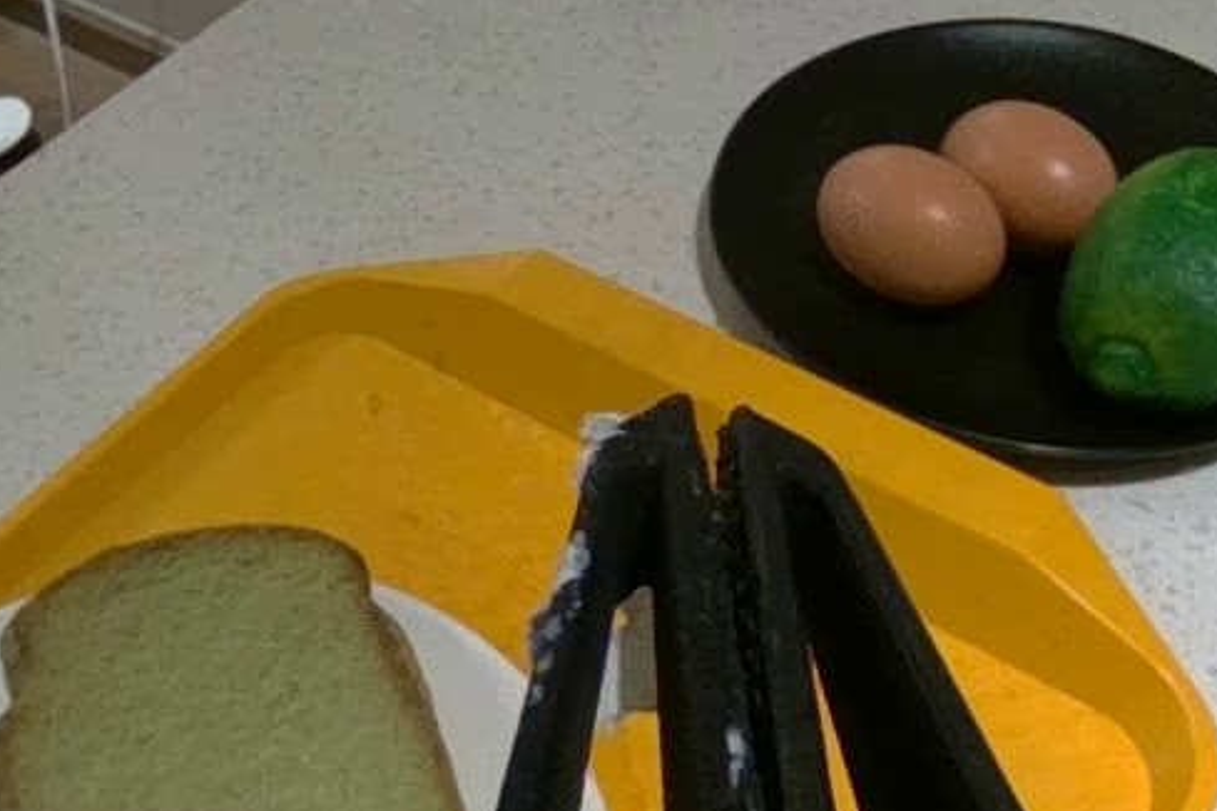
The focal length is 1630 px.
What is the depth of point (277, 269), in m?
0.53
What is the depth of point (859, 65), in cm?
57.2
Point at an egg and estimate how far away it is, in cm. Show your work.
Location: (917, 240)
Edges: (823, 181), (998, 269)
Apparent span = sqrt((998 - 823)^2 + (269 - 181)^2) = 196 px
True span: about 5.9 cm
Distance from the camera = focal length * true span / apparent span = 1630 * 5.9 / 196 = 49.1 cm
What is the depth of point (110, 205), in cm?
55.0
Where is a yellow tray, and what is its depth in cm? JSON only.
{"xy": [419, 376], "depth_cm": 49.5}
